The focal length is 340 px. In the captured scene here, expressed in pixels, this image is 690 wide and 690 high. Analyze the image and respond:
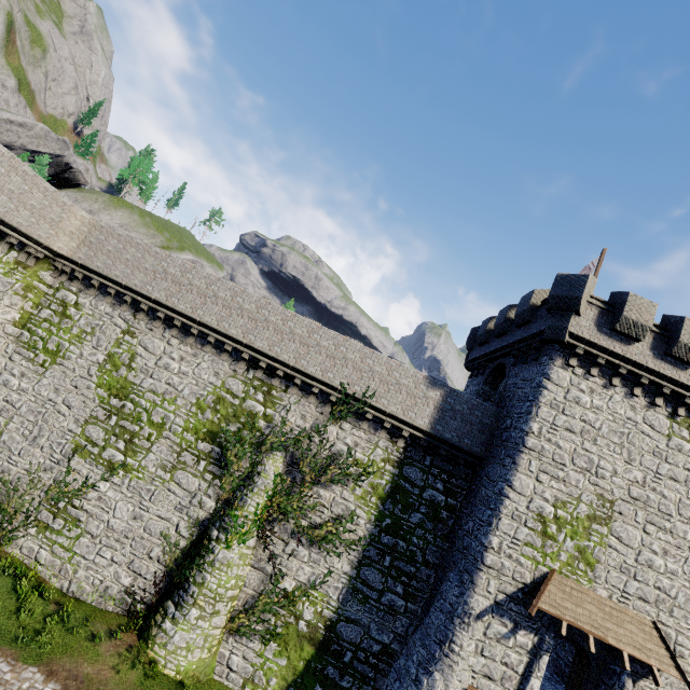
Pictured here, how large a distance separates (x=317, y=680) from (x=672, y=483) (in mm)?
17501

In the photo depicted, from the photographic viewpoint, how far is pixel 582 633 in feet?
45.9

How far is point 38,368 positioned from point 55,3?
106 m

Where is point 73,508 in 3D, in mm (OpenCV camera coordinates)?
(-12821, 7723, 16312)

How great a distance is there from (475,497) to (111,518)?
17.1 metres

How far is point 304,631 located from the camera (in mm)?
15602

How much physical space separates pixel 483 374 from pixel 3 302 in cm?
2685

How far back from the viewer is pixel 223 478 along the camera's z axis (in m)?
16.8

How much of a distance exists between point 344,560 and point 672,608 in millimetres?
13165

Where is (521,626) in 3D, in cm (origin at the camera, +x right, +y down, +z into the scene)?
(678, 1084, 1327)

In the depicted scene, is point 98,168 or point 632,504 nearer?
point 632,504

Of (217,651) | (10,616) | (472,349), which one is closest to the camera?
(10,616)

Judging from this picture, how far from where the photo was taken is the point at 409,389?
1745cm

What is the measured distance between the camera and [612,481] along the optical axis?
47.4ft

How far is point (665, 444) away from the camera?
1484 centimetres

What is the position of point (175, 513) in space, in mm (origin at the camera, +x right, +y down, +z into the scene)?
(-8075, 8024, 16406)

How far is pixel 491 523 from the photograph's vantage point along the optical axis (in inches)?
556

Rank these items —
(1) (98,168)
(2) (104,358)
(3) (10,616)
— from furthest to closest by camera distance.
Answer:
(1) (98,168) → (2) (104,358) → (3) (10,616)

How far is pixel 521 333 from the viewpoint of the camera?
1834cm

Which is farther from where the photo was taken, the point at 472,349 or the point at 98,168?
the point at 98,168

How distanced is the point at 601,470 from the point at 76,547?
77.6 ft

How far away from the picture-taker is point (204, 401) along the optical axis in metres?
17.5

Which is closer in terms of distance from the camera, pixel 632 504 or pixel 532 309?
pixel 632 504
